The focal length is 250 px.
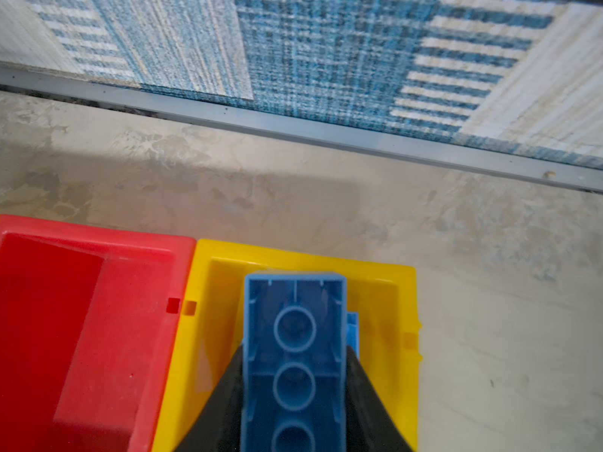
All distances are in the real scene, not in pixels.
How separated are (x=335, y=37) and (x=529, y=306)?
250 millimetres

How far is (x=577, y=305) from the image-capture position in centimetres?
21.0

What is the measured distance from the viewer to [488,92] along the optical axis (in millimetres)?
215

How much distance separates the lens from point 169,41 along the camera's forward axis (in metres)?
0.226

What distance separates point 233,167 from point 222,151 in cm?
2.0

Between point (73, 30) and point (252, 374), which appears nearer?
point (252, 374)

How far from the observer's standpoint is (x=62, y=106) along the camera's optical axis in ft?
0.846

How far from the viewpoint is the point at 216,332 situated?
15.3 cm

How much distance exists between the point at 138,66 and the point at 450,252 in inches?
13.65

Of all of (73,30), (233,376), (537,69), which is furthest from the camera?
(73,30)

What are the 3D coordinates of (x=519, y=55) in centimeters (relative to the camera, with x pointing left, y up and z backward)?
(-15.5, 11.4, -18.6)

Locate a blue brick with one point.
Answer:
(296, 313)

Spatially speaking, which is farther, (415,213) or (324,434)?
(415,213)

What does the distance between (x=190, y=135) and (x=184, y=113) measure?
0.149 feet

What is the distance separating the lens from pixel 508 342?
202mm

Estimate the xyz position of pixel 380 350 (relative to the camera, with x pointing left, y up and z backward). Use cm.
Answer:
(-4.5, -6.7, -14.9)

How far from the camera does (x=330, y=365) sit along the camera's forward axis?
83 mm

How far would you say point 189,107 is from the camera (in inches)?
10.87
